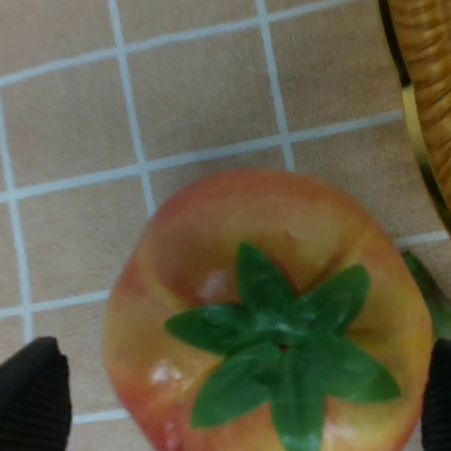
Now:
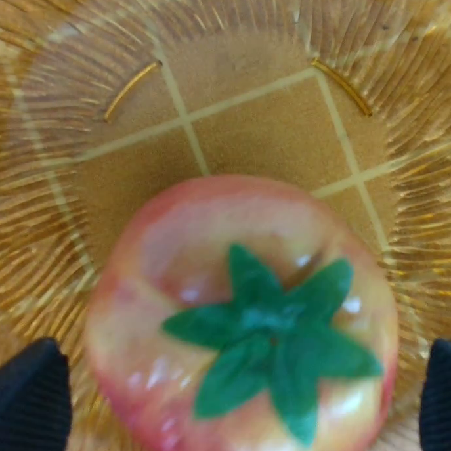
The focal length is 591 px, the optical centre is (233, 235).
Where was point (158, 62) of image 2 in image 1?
out of view
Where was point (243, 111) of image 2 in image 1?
out of view
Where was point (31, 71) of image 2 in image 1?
out of view
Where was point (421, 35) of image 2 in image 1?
out of view
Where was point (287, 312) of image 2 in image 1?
moved
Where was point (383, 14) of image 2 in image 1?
out of view
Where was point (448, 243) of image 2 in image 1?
out of view
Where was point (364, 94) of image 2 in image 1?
out of view
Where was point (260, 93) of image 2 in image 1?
out of view
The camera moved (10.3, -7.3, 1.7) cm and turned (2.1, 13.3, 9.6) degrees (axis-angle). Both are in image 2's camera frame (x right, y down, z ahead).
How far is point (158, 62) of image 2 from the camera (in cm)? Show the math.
Same point in image 1: out of view, so can't triangulate
Estimated depth ~ 19.0 cm
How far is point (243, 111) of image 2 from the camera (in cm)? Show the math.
Same point in image 1: out of view, so can't triangulate
Estimated depth ~ 19.3 cm
